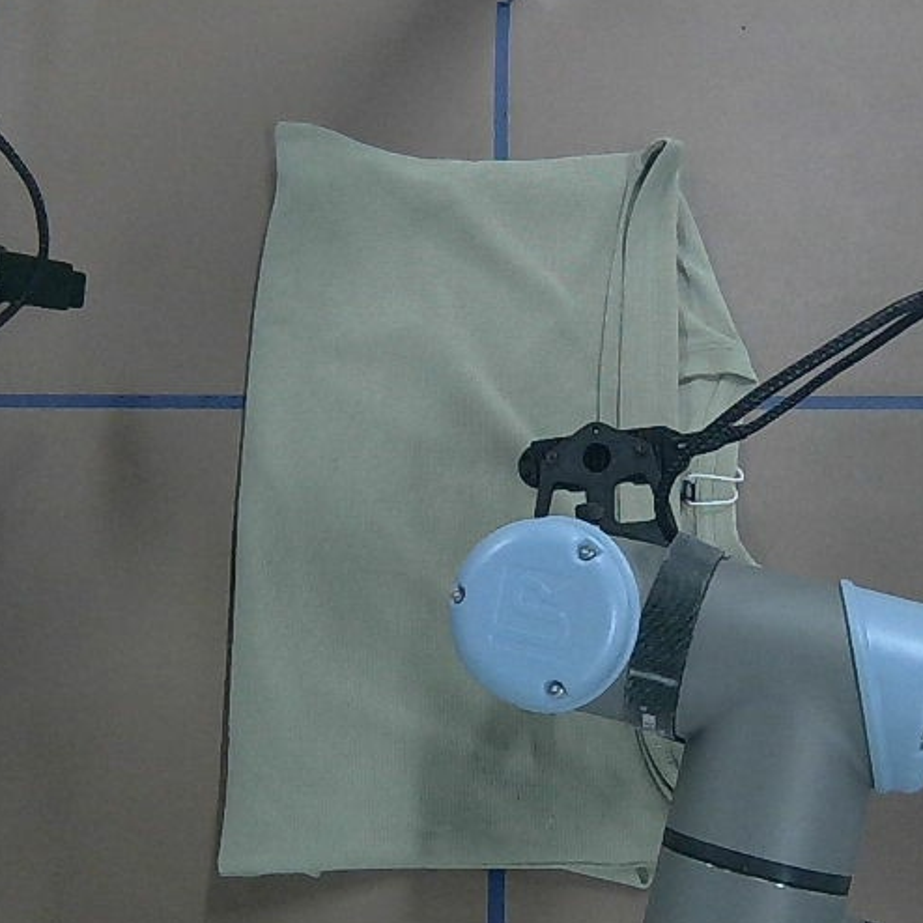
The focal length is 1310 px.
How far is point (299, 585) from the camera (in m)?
0.836
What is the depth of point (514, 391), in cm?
89.2
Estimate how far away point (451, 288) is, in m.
0.918
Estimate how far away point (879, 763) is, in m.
0.495
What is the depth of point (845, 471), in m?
0.886
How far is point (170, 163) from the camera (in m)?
0.972
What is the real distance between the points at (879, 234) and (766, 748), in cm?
57.3
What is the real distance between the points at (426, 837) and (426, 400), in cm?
29.6
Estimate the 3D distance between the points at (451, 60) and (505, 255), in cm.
18.8
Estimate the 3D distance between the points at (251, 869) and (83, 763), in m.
0.133
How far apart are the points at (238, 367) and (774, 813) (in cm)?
55.7
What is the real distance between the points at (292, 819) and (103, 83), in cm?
58.6
